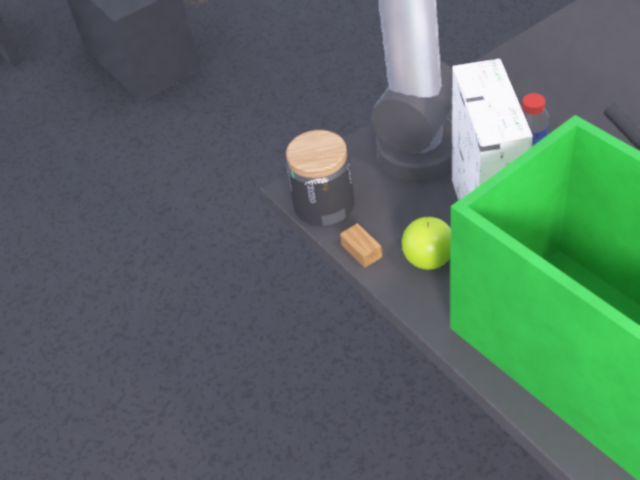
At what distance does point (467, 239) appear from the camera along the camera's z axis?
942 millimetres

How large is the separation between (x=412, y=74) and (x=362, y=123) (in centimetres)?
120.4

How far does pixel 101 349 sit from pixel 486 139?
1208 millimetres

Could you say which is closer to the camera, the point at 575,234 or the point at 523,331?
the point at 523,331

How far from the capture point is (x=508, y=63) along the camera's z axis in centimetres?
142.4

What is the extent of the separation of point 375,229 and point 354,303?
0.759 m

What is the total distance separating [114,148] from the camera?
2399 millimetres

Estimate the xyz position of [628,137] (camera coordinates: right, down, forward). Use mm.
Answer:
(397, -132, 1132)

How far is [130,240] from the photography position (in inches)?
85.14

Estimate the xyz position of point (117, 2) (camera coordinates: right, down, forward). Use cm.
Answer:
(-54.4, -63.8, 236.1)

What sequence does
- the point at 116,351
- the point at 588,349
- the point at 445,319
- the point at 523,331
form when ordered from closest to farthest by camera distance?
the point at 588,349 → the point at 523,331 → the point at 445,319 → the point at 116,351

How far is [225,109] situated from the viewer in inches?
96.76

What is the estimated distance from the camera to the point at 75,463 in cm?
176.9

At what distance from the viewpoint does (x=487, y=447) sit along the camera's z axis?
5.560 ft

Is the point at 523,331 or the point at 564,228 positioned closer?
the point at 523,331

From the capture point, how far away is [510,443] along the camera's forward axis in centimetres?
169.5

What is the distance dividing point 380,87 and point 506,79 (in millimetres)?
1384
